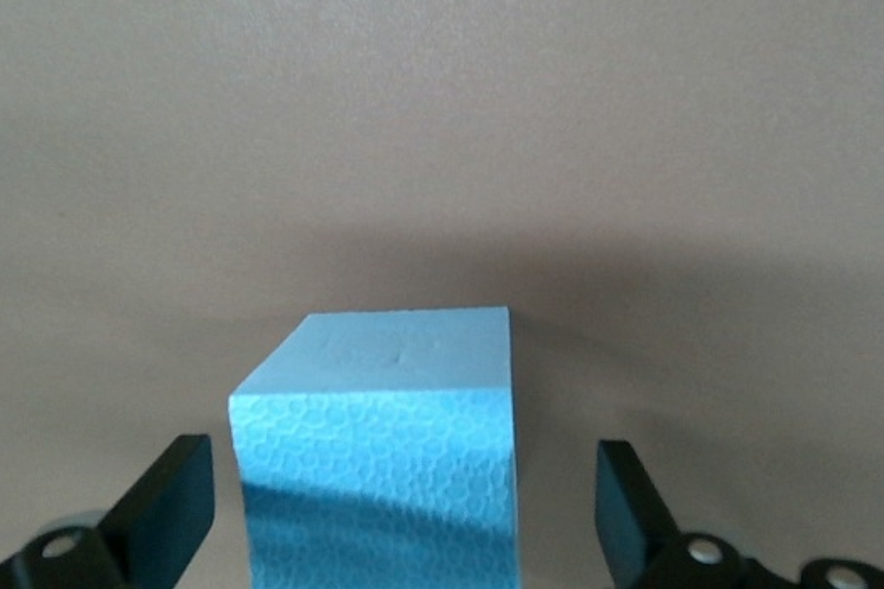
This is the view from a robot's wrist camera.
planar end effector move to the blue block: Left by 1 centimetre, up by 2 centimetres.
